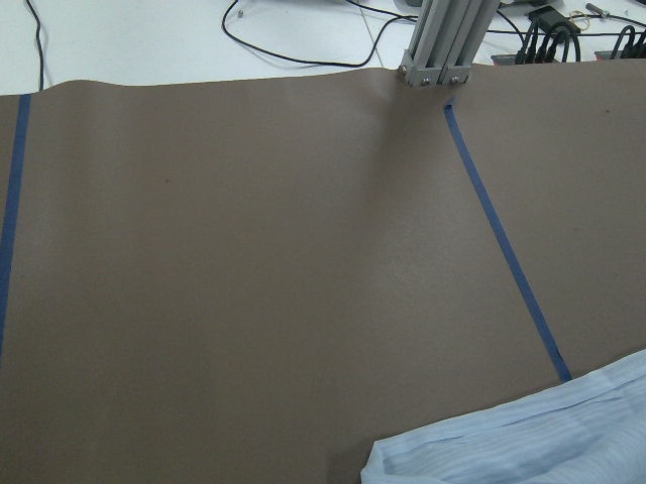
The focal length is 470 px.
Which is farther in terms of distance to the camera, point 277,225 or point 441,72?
point 441,72

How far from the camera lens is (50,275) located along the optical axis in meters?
0.349

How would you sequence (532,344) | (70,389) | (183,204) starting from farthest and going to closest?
(183,204)
(532,344)
(70,389)

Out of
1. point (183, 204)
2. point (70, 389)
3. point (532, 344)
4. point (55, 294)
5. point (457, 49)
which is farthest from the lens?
point (457, 49)

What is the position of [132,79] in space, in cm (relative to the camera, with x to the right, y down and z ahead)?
(-24.3, -21.1, 59.8)

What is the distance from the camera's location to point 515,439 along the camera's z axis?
12.72 inches

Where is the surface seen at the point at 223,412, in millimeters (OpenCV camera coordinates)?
(-67, 113, 315)

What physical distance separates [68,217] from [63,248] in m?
0.028

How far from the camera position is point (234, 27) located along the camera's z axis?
0.667 m

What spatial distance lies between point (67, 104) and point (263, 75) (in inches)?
10.72

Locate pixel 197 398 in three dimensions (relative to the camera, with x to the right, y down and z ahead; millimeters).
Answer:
(-85, 104, 318)

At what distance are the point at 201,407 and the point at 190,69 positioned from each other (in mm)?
466

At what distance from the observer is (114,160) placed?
0.405m

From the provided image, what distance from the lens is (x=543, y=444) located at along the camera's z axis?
323 mm

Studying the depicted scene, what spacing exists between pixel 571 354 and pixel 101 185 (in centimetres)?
40.2

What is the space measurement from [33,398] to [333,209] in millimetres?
258

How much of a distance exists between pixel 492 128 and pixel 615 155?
12.9cm

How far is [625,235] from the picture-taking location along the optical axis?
427mm

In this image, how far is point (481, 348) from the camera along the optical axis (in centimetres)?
35.8

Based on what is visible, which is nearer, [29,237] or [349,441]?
[349,441]

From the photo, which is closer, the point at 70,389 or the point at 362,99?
the point at 70,389

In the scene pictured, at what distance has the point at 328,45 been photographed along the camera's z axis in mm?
670

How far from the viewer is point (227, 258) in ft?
1.221
